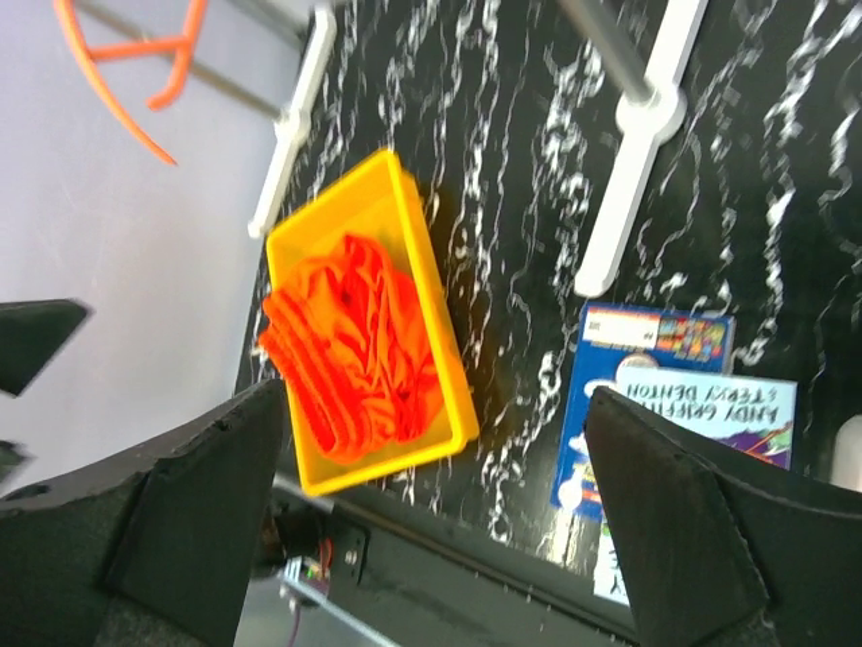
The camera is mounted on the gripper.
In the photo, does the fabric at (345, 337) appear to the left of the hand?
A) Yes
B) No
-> A
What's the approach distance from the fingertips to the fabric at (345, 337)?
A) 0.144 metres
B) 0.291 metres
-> B
